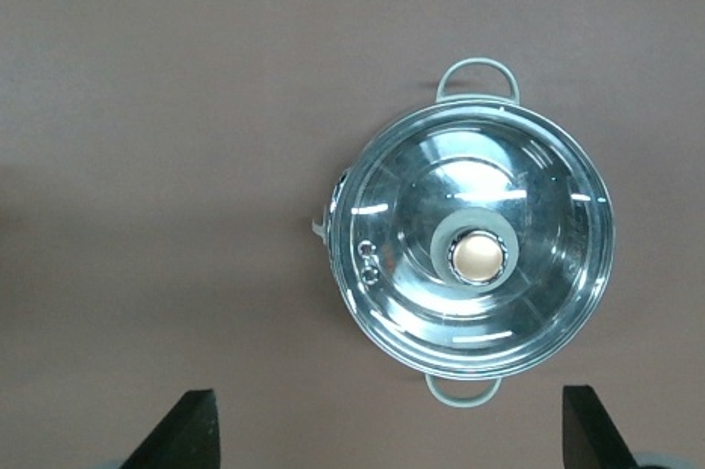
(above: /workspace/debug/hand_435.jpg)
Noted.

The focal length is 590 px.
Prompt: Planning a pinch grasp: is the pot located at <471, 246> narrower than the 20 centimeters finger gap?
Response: nope

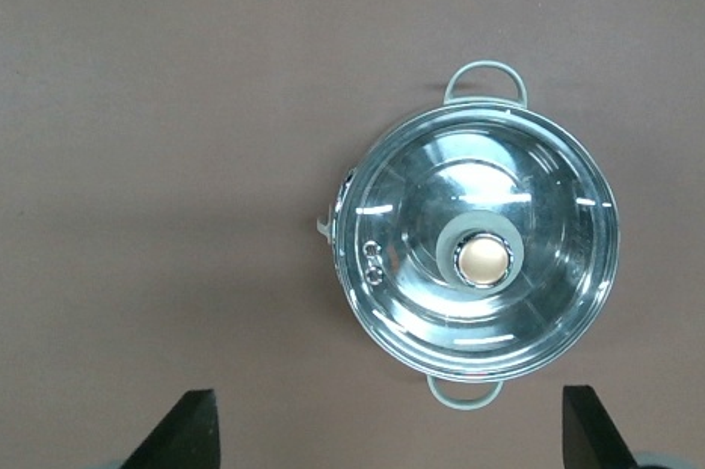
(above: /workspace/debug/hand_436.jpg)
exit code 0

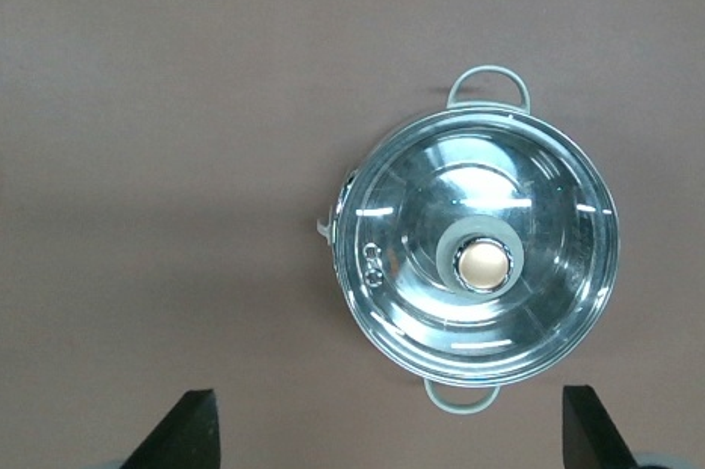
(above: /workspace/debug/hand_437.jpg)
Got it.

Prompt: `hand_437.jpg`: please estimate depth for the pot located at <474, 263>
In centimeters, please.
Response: 44.8

